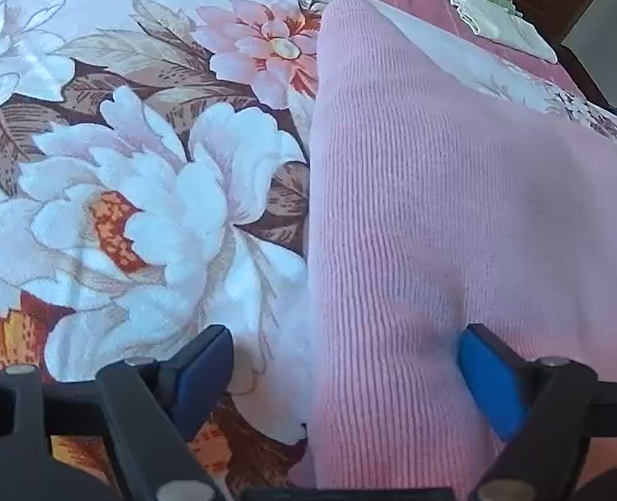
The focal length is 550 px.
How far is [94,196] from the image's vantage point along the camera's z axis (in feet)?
0.59

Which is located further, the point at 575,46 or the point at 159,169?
the point at 575,46

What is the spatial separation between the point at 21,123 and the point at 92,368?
0.10 m

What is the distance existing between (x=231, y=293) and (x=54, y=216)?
0.215ft

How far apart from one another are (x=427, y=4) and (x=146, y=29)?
3.387 feet

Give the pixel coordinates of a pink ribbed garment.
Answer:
(478,211)

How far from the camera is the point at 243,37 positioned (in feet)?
0.92

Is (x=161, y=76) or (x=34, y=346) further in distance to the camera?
(x=161, y=76)

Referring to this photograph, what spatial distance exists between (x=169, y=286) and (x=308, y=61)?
6.63 inches

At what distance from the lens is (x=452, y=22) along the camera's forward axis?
43.46 inches

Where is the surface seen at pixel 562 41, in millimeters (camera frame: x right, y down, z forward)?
(1666, -1365, 3122)

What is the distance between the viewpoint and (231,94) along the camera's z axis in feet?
0.80

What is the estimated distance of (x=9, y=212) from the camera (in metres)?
0.16

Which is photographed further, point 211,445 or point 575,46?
point 575,46

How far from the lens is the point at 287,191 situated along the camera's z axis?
220mm

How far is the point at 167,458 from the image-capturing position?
7.1cm

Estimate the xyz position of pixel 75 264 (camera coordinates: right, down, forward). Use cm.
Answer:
(-7.4, 0.5, 16.2)

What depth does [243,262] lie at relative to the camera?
0.627 feet

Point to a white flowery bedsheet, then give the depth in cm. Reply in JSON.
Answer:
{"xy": [17, 94], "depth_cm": 19.4}
